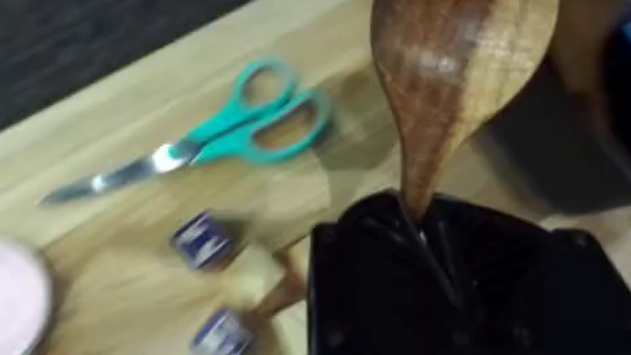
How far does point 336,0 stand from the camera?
0.421 m

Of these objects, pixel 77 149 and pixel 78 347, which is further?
pixel 77 149

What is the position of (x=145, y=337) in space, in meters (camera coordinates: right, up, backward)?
(-0.111, -0.104, -0.321)

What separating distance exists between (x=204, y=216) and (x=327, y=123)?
120mm

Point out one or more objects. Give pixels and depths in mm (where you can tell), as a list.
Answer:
- brown wooden spoon (460, 45)
- black holder (578, 127): 279 mm

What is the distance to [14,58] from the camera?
1.072 m

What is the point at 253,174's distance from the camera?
364mm

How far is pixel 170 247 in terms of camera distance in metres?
0.341

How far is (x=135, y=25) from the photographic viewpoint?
1228 mm

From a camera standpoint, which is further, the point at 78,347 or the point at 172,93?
the point at 172,93

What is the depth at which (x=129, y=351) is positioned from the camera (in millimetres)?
317

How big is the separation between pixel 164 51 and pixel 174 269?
17.0 cm

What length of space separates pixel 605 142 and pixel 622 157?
1.1 centimetres

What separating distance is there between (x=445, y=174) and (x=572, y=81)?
0.448ft

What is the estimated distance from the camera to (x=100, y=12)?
3.993 feet

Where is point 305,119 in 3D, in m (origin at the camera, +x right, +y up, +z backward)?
(-0.008, 0.045, -0.381)

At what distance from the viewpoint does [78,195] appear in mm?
339

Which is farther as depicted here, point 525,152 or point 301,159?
point 301,159
